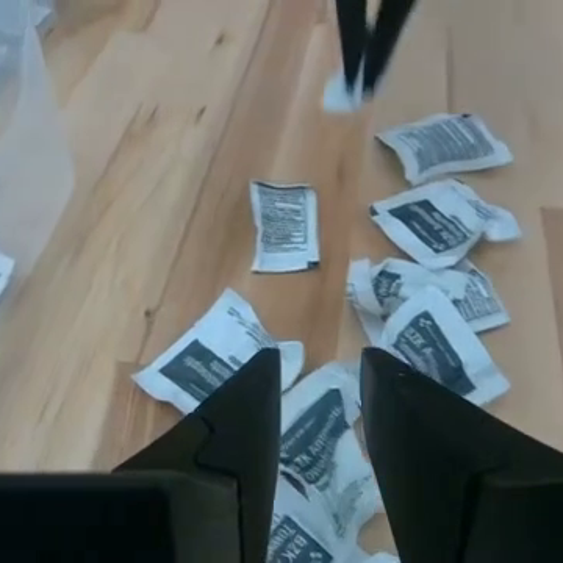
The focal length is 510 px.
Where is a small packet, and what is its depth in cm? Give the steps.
Position in the image: (285, 211)
Endpoints: (257, 227), (317, 225)
Apparent size = √((317 − 257)² + (227 − 225)²) = 60 px
Physical size ≈ 2.7 cm
Depth = focal length × physical size / apparent size = 510 × 2.7 / 60 = 22.9 cm
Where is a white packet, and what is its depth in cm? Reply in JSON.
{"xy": [227, 337], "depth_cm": 19.6}
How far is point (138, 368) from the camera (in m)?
0.193
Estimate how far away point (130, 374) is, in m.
0.192
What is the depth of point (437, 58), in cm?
30.9
